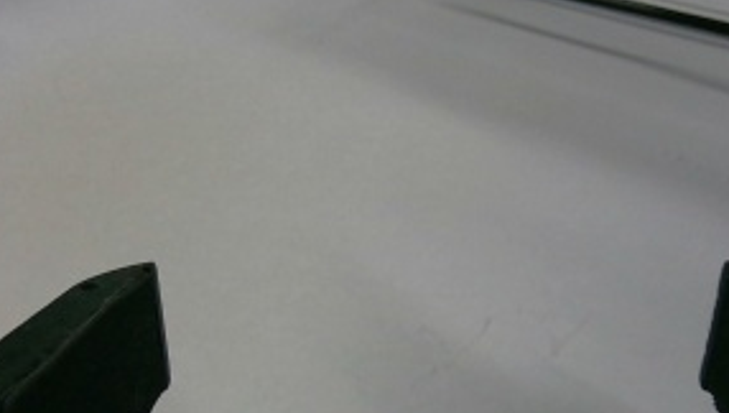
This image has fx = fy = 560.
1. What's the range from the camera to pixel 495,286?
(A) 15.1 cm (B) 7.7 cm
A
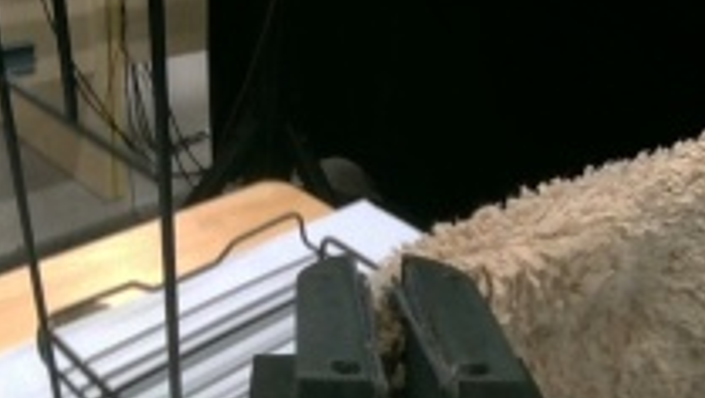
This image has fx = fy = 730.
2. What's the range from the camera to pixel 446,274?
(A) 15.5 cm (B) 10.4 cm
B
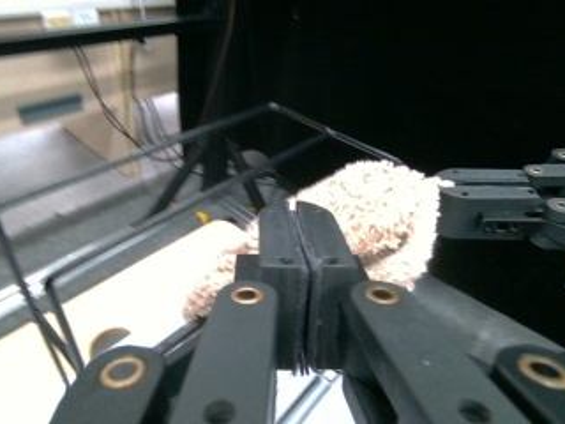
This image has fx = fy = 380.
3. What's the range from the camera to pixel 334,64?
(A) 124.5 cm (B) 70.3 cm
A
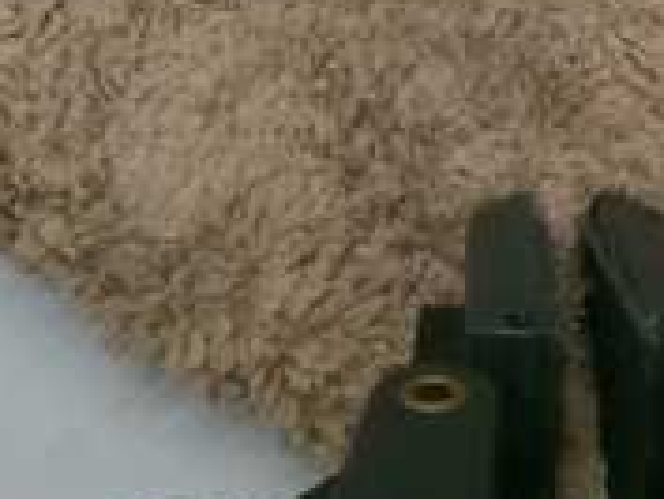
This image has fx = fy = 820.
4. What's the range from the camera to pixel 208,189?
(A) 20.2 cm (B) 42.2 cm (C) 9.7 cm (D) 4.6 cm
C
